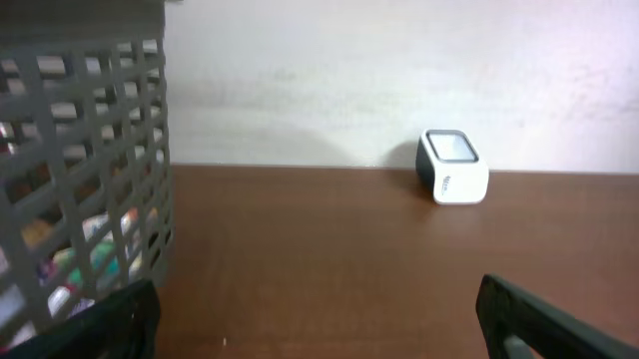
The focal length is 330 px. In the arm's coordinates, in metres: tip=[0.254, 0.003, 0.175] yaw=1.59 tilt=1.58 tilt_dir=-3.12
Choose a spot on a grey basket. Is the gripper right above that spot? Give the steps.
Grey basket: at (85, 169)
Where the gripper would land: below the image
Gap right in the image ≈ -0.131 m
Gap up in the image ≈ 0.094 m
Image right, in the arm's axes = (cos(yaw), sin(yaw)) = (cos(1.59), sin(1.59)) = (-0.019, 1.000)
Image up, in the arm's axes = (-sin(yaw), cos(yaw)) = (-1.000, -0.019)
Move = gap right × image right + gap up × image up = -0.131 × (-0.019, 1.000) + 0.094 × (-1.000, -0.019) = (-0.092, -0.133) m
New position = tip + move = (0.254, 0.003) + (-0.092, -0.133) = (0.162, -0.130) m
Length of the move = √((-0.092)² + (-0.133)²) = 0.162 m
Lined up (within 0.02 m)? 0.162 ≥ 0.02, so no
